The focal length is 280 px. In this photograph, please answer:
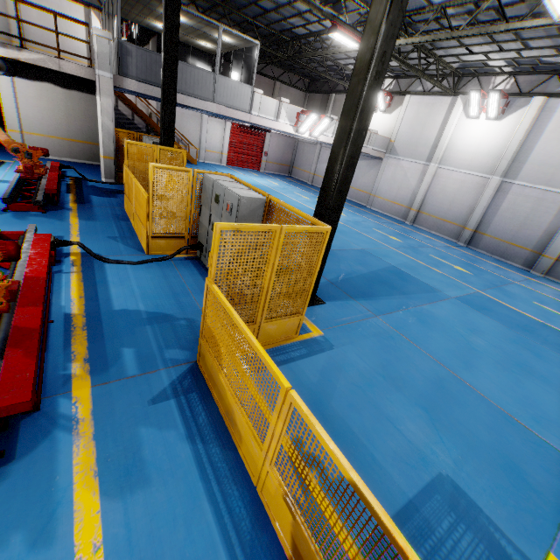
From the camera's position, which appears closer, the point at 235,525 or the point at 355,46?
the point at 235,525

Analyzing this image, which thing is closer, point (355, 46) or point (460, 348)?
point (460, 348)

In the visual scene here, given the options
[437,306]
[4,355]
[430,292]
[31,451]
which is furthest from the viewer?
[430,292]

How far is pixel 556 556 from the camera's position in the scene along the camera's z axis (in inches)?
120

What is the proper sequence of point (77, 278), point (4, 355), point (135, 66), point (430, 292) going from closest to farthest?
1. point (4, 355)
2. point (77, 278)
3. point (430, 292)
4. point (135, 66)

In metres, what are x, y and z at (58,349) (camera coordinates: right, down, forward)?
(-3.19, 1.00, 4.02)

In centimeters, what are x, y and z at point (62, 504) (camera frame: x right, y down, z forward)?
(-197, 204, 254)

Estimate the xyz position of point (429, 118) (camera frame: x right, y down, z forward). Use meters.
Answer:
(9.92, -10.74, 18.62)

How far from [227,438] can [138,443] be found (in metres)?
0.98

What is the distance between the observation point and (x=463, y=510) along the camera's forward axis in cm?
326

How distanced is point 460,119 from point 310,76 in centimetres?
1535

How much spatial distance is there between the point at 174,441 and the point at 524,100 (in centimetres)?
2131

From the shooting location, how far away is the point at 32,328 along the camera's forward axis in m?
3.47

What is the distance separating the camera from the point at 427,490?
11.1 ft

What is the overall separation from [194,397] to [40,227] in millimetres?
6760

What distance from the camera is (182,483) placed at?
9.48 feet

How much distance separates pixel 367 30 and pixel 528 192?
15485 millimetres

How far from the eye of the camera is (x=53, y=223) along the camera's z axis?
25.1 feet

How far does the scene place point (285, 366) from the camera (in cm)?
472

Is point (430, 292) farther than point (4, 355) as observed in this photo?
Yes

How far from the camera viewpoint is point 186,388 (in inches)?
154

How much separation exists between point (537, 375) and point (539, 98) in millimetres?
15514

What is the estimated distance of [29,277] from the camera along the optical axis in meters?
4.34
